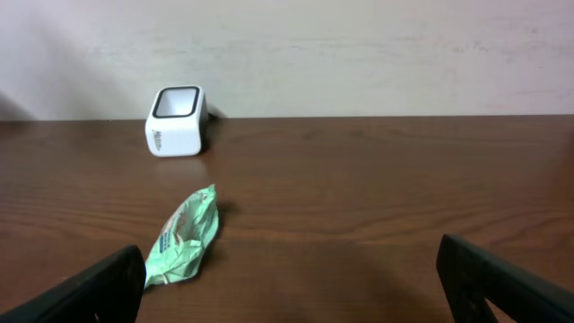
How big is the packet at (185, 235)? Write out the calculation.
Real size ≈ 10.8 cm
Endpoints: (164, 282), (210, 184)
Size in pixels = √((210 - 164)² + (282 - 184)²) = 108 px
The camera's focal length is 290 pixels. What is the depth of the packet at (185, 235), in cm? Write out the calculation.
Depth = focal length × real size / size in pixels = 290 × 10.8 / 108 = 29.0 cm
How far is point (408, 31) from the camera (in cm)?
50.7
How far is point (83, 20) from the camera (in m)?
0.541
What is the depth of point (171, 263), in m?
0.261
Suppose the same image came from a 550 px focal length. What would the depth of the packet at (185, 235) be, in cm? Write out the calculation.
Depth = focal length × real size / size in pixels = 550 × 10.8 / 108 = 55.0 cm
